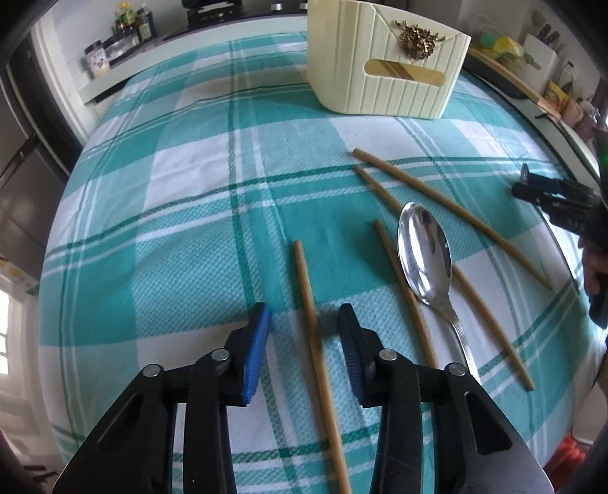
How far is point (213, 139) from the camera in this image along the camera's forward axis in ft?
0.62

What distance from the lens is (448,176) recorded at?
0.570ft

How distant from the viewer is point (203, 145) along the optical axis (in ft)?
0.61

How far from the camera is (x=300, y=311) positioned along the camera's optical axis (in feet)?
0.41

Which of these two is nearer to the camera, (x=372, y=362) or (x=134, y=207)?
(x=372, y=362)

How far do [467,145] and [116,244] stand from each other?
1.185 ft

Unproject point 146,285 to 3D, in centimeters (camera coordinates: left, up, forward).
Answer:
(10.2, -2.2, 12.8)

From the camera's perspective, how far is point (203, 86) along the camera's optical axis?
0.26 meters

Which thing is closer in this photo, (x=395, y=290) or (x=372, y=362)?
(x=372, y=362)

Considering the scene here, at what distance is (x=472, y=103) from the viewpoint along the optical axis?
0.872ft

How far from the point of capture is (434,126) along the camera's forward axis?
0.21m

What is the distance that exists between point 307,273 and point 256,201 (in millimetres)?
62

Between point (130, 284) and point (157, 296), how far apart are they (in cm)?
2.7

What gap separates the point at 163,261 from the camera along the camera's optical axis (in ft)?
0.45

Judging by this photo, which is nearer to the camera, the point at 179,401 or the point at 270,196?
the point at 179,401

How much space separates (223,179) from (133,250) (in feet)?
0.28

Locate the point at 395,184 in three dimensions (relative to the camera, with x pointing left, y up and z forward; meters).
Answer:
(-0.072, 0.051, 0.165)
